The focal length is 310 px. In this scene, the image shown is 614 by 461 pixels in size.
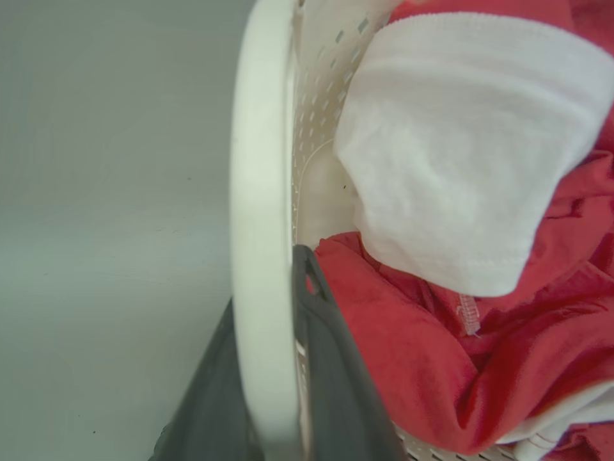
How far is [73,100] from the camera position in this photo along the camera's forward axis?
13.60 inches

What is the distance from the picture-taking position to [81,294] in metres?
0.32

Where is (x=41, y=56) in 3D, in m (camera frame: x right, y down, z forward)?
(-0.317, -0.209, 0.341)

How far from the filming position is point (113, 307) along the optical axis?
31.1cm

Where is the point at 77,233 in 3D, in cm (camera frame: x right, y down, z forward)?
(-26.1, 0.3, 32.9)

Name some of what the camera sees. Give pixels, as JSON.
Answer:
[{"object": "crumpled red garment", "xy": [509, 359]}, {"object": "white cloth", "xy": [464, 147]}]

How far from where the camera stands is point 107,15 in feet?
1.19

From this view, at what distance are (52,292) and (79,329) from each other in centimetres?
5.3

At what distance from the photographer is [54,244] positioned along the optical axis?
32.4 cm

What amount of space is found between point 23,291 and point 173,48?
1.097 ft

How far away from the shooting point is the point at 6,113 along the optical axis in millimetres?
327

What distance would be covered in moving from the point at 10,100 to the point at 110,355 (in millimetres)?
320

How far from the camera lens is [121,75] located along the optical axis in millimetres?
360

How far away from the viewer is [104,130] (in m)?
0.35

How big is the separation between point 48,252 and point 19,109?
0.17 m
